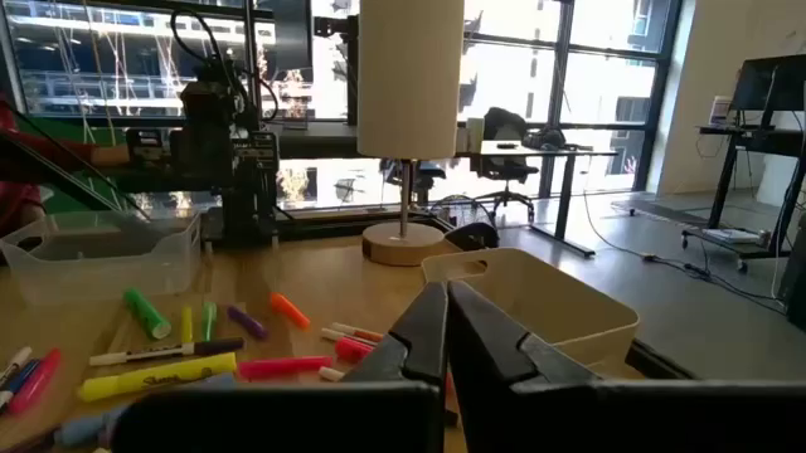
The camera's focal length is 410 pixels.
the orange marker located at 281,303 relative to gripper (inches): left 6.7, down 8.1 and forward 13.2
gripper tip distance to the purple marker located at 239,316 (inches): 16.6
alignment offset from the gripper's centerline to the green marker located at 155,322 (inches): left 11.4 and down 7.7
